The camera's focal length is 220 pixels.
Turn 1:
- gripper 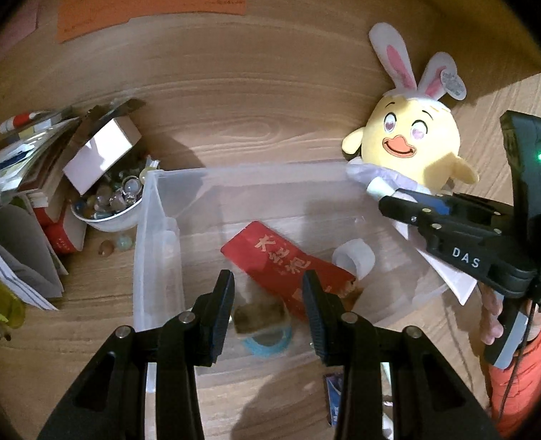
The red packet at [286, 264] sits 202 millimeters from the camera.
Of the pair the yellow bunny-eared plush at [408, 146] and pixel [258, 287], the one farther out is the yellow bunny-eared plush at [408, 146].
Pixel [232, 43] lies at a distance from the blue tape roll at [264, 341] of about 285 millimeters.
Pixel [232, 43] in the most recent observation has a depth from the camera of 177 millimeters.
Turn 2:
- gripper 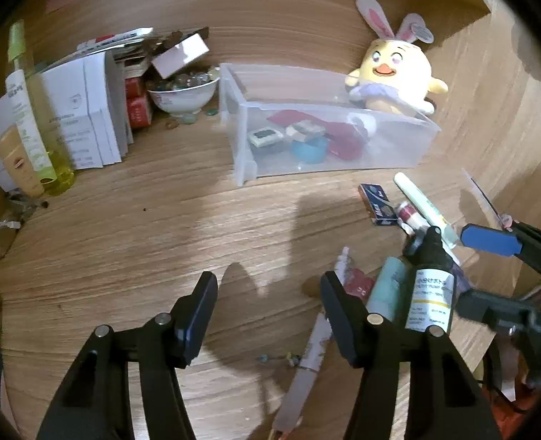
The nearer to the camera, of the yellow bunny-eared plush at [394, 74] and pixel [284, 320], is pixel [284, 320].
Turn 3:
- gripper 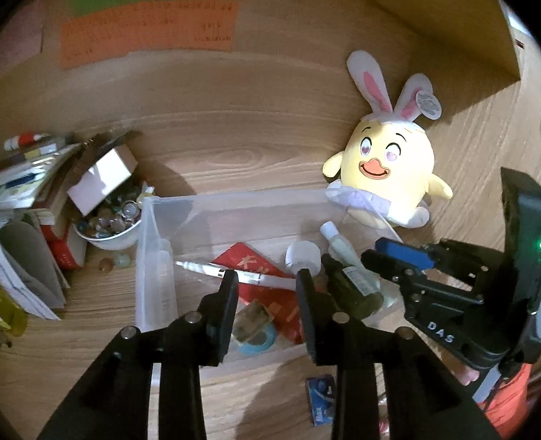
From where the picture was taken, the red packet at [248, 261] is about 240 millimeters away.
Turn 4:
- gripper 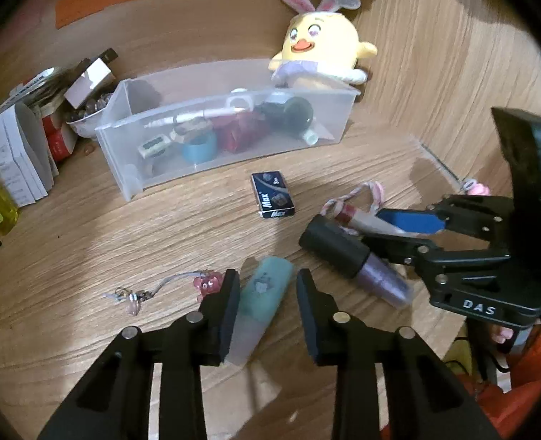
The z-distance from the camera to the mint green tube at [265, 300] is 114 millimeters.
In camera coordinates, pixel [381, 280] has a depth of 124 millimeters.
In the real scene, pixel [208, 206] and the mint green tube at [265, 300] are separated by 96 millimeters, point to point.
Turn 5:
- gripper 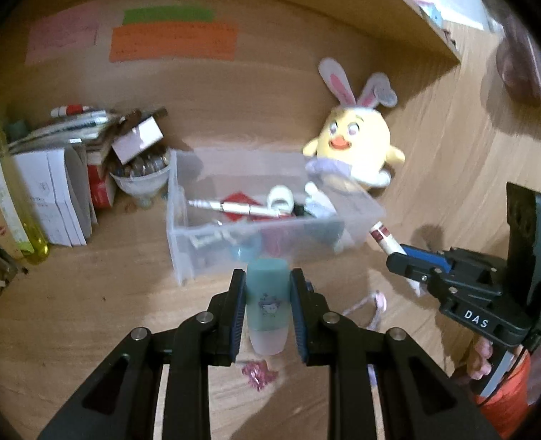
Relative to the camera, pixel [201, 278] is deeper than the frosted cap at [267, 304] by 111 millimeters.
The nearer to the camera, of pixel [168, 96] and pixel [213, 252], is pixel [213, 252].
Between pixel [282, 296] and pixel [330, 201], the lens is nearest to pixel [282, 296].
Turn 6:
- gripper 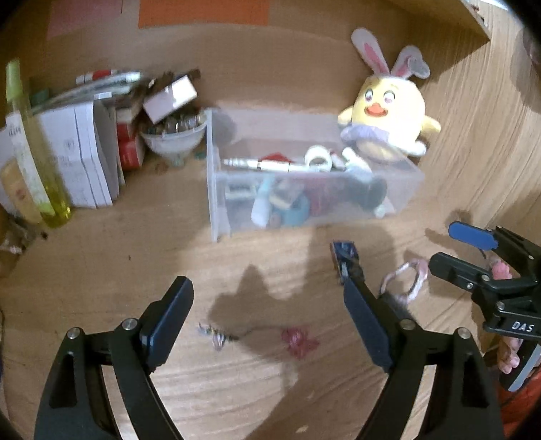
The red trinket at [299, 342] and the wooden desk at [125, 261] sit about 173 millimeters from each other.
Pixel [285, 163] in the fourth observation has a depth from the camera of 220 millimeters.
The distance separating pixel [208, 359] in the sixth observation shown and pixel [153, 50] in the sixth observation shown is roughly 400 millimeters.
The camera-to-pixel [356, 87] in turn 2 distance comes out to 302 millimeters.
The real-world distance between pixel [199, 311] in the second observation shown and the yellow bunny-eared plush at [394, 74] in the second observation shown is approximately 430 millimeters.
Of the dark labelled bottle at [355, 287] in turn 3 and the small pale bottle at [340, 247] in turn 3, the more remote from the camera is the small pale bottle.
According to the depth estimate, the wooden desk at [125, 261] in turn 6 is 176 millimeters from the camera.
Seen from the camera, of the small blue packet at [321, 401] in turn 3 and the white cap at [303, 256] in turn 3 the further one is the white cap.
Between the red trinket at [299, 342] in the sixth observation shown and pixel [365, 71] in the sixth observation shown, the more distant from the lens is pixel [365, 71] in the sixth observation shown.
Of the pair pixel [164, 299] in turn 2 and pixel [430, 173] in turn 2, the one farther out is pixel [430, 173] in turn 2.
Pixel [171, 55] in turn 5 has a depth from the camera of 246 millimeters.
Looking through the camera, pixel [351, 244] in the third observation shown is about 266 millimeters away.
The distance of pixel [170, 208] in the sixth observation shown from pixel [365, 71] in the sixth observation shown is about 460 millimeters.
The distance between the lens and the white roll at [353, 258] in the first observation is 192 millimeters.
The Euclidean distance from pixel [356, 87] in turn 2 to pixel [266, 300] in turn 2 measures 355 millimeters.
